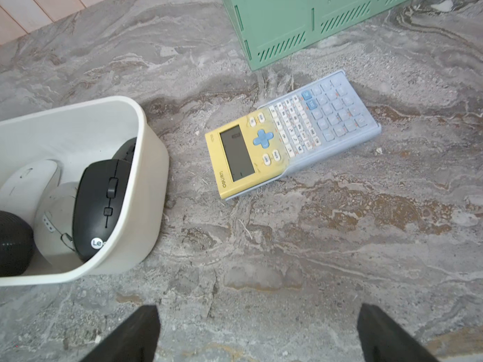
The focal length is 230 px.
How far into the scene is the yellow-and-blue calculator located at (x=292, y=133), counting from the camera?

Estimated at 23.6 cm.

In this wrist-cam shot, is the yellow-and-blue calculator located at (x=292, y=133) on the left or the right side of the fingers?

For the yellow-and-blue calculator located at (x=292, y=133), it's right.

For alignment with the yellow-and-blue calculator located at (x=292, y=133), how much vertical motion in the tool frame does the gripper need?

A correction of 2.4 cm up.

